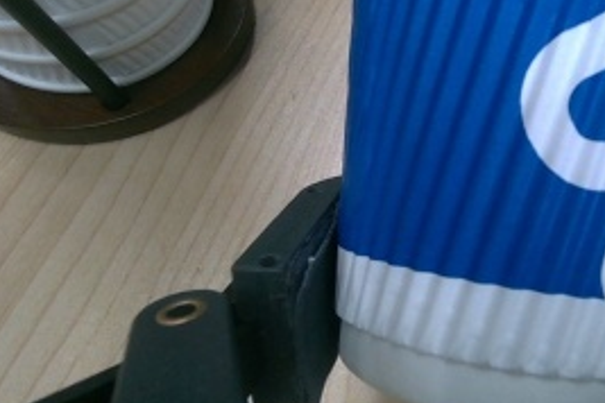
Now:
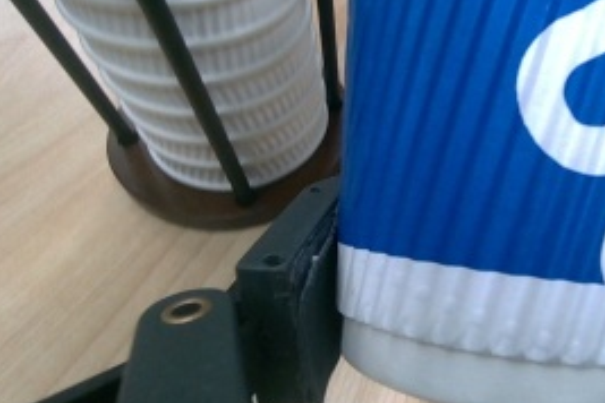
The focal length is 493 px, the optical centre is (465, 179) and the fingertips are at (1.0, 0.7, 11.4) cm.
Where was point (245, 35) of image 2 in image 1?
out of view
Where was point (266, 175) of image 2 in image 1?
[135, 68]
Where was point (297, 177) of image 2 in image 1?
[181, 69]
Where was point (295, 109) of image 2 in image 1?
out of view
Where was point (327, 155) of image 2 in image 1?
[217, 37]
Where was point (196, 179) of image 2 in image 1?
[41, 80]
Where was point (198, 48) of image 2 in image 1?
out of view
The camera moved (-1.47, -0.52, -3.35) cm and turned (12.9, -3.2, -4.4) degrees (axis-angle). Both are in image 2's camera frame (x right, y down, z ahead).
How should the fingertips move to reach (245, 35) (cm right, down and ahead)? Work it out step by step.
In image 1: out of view, so can't triangulate
Depth by eye ≈ 15.5 cm
Right of the camera = (x − centre x) × depth / focal length = (245 − 465) × 15.5 / 493 = -6.9 cm
Down from the camera = (y − centre y) × depth / focal length = (35 − 179) × 15.5 / 493 = -4.5 cm
Offset = (right, down, depth) − fingertips = (-6.9, -4.5, 15.5) − (1.0, 0.7, 11.4) = (-7.9, -5.2, 4.1) cm
Would closing now pinch that exact spot? no
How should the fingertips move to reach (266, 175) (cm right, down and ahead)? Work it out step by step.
In image 1: (135, 68)
Lens distortion: small
Corrected for the turn = (135, 68) rotated by (-12.9, 3.2, 4.4) degrees = (187, 160)
Shift in x = 187 − 266 = -79 px
Pixels from centre = 187 − 465 = -278 px
Depth = (focal length × move right − pixels from centre × move ahead) / shift = (493 × (-1.47) − (-278) × (-3.35)) / (-79) = (-724.71 − 931.3) / (-79) = -1656.01 / (-79) = 21.0 cm
Right of the camera = (x − centre x) × depth / focal length = (266 − 465) × 21.0 / 493 = -8.5 cm
Down from the camera = (y − centre y) × depth / focal length = (175 − 179) × 21.0 / 493 = -0.2 cm
Offset = (right, down, depth) − fingertips = (-8.5, -0.2, 21.0) − (1.0, 0.7, 11.4) = (-9.5, -0.9, 9.6) cm
Would closing now pinch that exact spot? no
